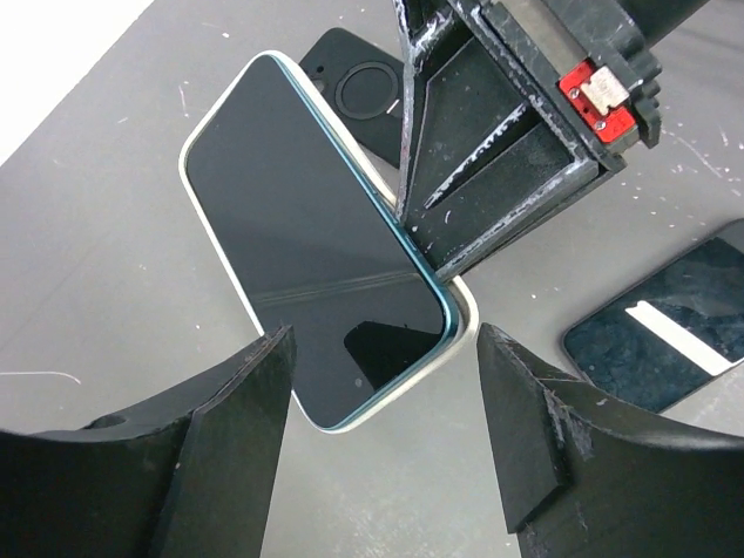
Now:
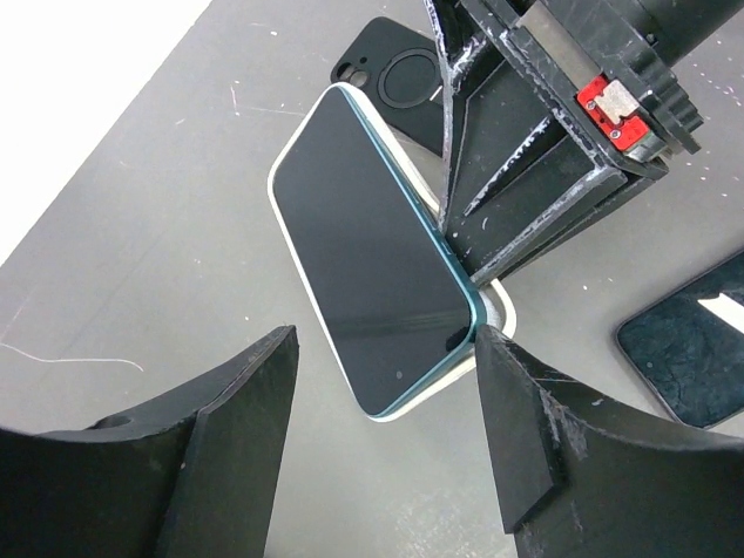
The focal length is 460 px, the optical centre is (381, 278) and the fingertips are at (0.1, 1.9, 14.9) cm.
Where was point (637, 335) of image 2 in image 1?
[581, 341]
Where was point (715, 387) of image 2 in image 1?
[648, 386]
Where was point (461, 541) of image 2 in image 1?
[420, 542]
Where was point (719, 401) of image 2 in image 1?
[652, 399]
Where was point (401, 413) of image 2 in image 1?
[356, 424]
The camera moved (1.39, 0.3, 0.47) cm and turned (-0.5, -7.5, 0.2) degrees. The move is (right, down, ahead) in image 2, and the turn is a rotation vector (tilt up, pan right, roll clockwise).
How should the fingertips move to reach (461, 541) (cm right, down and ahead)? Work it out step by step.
Same point in image 1: (420, 542)
Lens distortion: small
Corrected for the turn = (420, 542) rotated by (0.5, 7.5, -0.2) degrees = (482, 542)
Parallax in x = 482 - 461 = 21 px
Pixels from centre = 482 - 381 = 101 px
Depth = (focal length * move right - pixels from centre * move ahead) / parallax = (460 * 1.39 - 101 * 0.47) / 21 = (639.4 - 47.47) / 21 = 591.93 / 21 = 28.2 cm
Right of the camera ~ 5.0 cm
Down from the camera ~ 16.3 cm
Offset = (right, down, depth) - fingertips = (5.0, 16.3, 28.2) - (0.1, 1.9, 14.9) = (4.9, 14.4, 13.3) cm
Between the fingers? no
